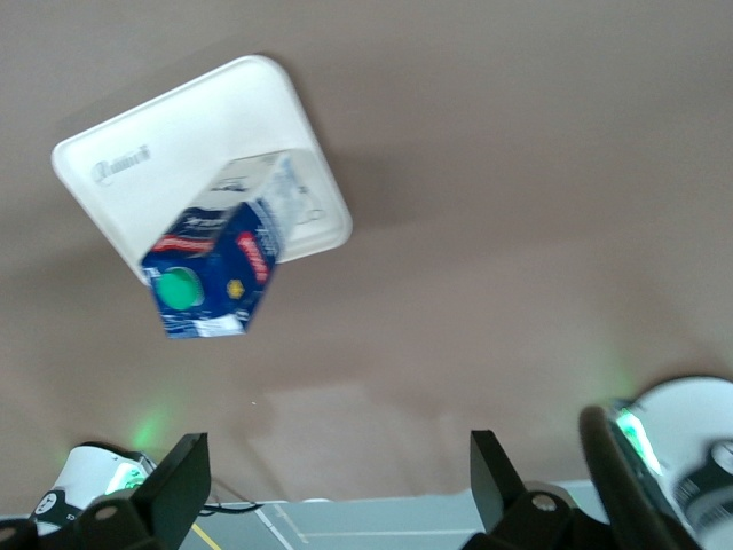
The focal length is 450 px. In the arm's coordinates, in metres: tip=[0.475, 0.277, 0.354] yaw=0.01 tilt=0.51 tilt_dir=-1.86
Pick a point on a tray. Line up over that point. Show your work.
Tray: pixel (150, 138)
Where the gripper would land: (409, 141)
Error right in the picture ≈ -0.278 m
Error up in the picture ≈ -0.002 m
Picture right, in the arm's axes = (cos(yaw), sin(yaw)) = (cos(0.01), sin(0.01)) = (1.000, 0.010)
Picture up, in the arm's axes = (-sin(yaw), cos(yaw)) = (-0.010, 1.000)
Move = error right × picture right + error up × picture up = -0.278 × (1.000, 0.010) + (-0.002) × (-0.010, 1.000) = (-0.278, -0.005) m
Target = tip + move = (0.475, 0.277) + (-0.278, -0.005) = (0.197, 0.272) m
Length of the move = √((-0.278)² + (-0.005)²) = 0.278 m
Lined up to begin with (within 0.02 m)? 0.278 ≥ 0.02, so no
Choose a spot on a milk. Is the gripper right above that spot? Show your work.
Milk: pixel (212, 275)
Where the gripper would land: (409, 141)
Error right in the picture ≈ -0.129 m
Error up in the picture ≈ -0.041 m
Picture right, in the arm's axes = (cos(yaw), sin(yaw)) = (cos(0.01), sin(0.01)) = (1.000, 0.010)
Picture up, in the arm's axes = (-sin(yaw), cos(yaw)) = (-0.010, 1.000)
Move = error right × picture right + error up × picture up = -0.129 × (1.000, 0.010) + (-0.041) × (-0.010, 1.000) = (-0.129, -0.042) m
Target = tip + move = (0.475, 0.277) + (-0.129, -0.042) = (0.346, 0.235) m
Length of the move = √((-0.129)² + (-0.042)²) = 0.136 m
Lined up (within 0.02 m)? 0.136 ≥ 0.02, so no
